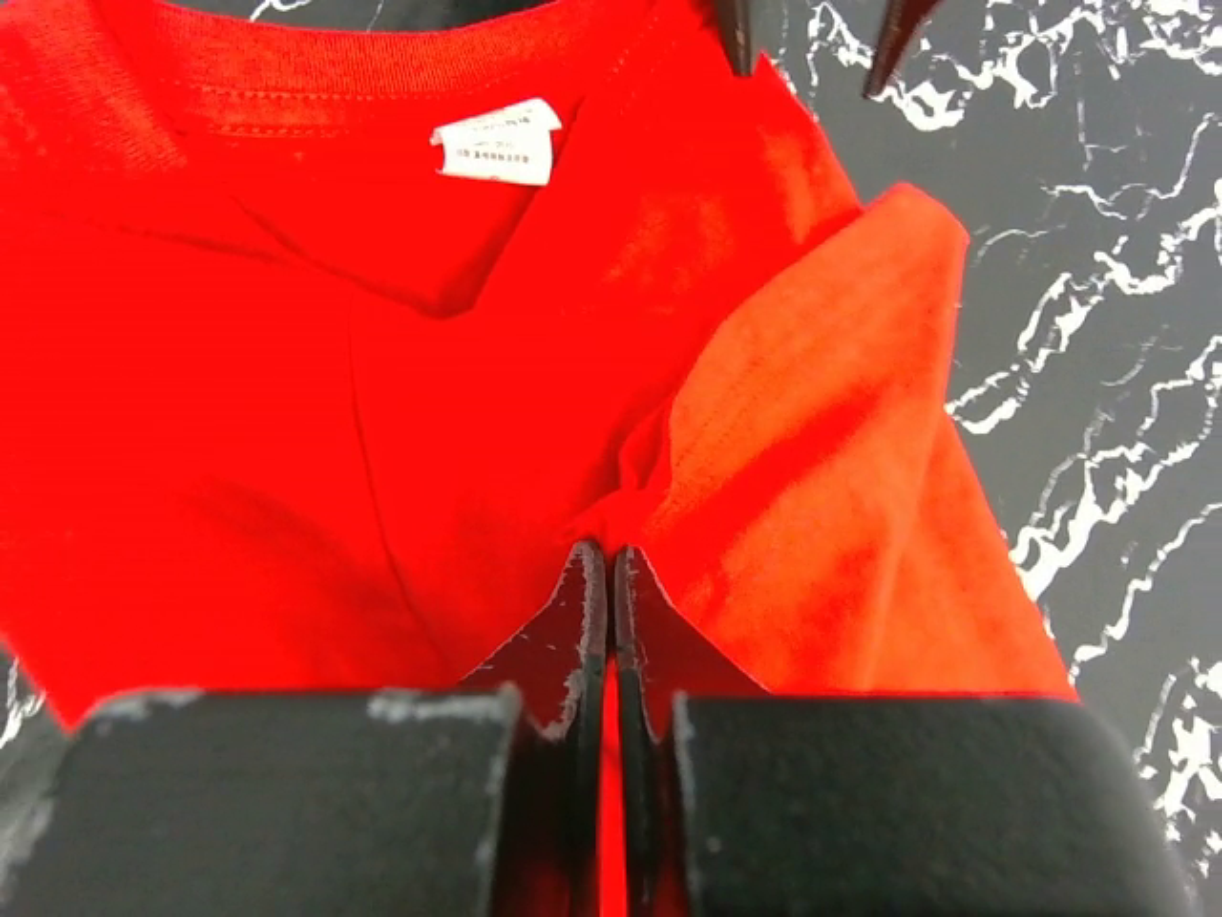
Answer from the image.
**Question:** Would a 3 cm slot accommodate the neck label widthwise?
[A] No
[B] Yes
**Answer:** B

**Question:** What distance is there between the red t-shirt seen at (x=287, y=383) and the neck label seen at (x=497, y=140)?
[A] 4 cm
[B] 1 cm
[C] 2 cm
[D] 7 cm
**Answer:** D

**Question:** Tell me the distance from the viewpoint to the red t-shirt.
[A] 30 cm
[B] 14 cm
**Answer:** B

